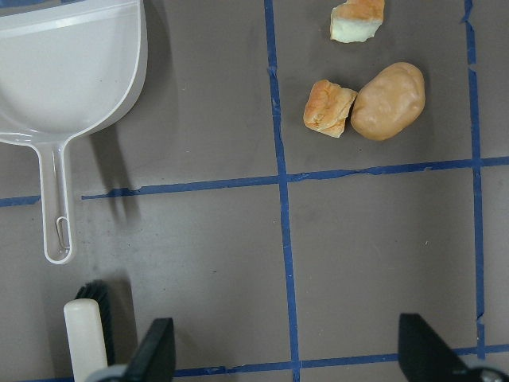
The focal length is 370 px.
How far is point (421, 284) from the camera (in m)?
0.462
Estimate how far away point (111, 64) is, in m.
0.442
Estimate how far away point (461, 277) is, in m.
0.461
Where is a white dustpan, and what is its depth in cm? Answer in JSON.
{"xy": [73, 59], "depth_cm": 44.2}
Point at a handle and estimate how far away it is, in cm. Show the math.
Location: (56, 189)
Edges: (42, 204), (69, 202)
Apparent span = sqrt((69 - 42)^2 + (204 - 202)^2) = 27 px
Physical span: about 2.8 cm
Distance = focal length * physical span / apparent span = 370 * 2.8 / 27 = 38.4 cm
